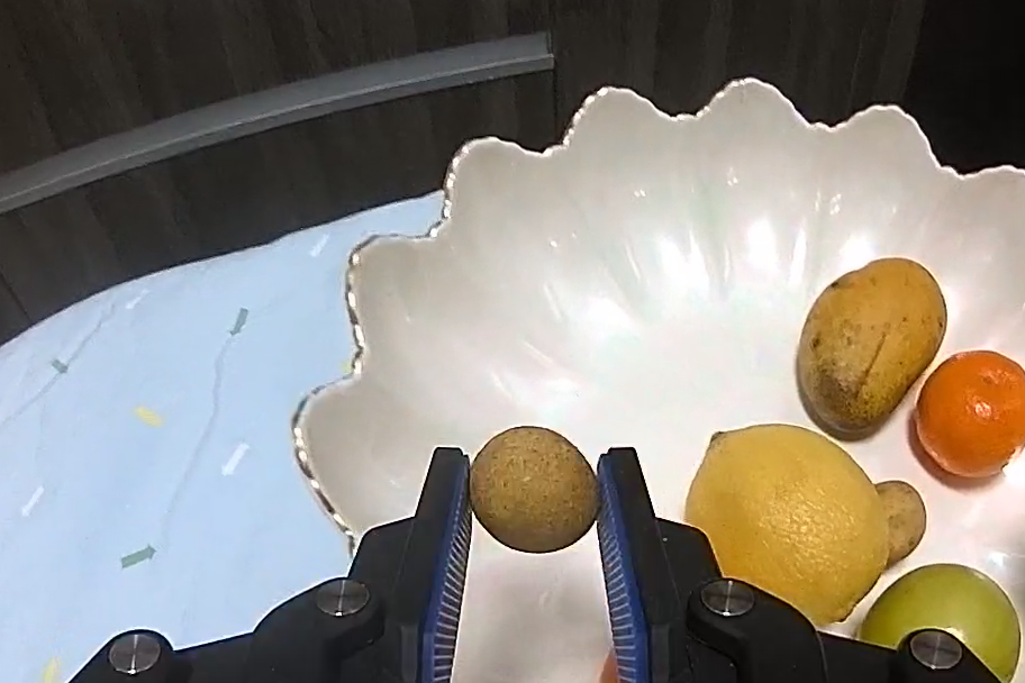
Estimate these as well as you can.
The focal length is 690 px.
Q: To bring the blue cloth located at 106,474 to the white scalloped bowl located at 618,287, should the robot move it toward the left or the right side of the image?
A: Right
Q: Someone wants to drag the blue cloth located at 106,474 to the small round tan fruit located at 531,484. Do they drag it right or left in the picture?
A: Right
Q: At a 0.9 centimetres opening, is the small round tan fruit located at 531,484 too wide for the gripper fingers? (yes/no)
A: Yes
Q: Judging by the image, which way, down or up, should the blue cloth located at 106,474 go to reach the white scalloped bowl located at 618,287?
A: Up
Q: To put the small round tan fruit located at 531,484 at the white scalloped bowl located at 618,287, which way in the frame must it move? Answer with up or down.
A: Up
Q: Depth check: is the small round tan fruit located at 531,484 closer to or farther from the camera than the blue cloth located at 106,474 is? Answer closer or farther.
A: Closer
